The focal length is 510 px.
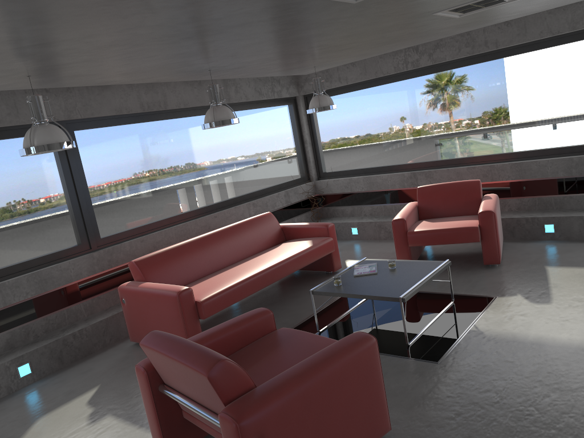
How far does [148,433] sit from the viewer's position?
11.8 ft

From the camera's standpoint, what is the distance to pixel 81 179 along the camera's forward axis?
5.73 meters

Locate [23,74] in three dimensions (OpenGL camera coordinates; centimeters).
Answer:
(-192, 103, -361)

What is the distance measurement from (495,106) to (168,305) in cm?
508

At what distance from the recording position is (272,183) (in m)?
8.29

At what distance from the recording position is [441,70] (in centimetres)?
719

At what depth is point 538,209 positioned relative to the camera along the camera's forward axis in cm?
672

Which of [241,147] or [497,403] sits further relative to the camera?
[241,147]

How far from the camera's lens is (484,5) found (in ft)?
14.2

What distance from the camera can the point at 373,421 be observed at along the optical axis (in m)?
2.94

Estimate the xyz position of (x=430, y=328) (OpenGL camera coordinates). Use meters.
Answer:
(1.22, -0.97, -4.46)

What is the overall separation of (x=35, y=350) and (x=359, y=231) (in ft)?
16.2

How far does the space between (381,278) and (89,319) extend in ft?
10.5

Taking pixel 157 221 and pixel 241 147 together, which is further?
pixel 241 147

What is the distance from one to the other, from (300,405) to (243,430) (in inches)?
13.5

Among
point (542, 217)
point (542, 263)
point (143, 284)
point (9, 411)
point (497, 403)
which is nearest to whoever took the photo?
point (497, 403)

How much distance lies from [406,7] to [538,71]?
3635mm

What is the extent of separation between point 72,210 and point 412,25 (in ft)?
13.3

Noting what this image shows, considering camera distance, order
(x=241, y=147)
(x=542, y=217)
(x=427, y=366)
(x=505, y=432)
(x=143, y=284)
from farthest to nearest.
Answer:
1. (x=241, y=147)
2. (x=542, y=217)
3. (x=143, y=284)
4. (x=427, y=366)
5. (x=505, y=432)

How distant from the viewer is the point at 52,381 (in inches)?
190

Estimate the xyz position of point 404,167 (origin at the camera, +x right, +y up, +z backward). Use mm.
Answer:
(1756, 809, -7924)

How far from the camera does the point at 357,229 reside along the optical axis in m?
8.12
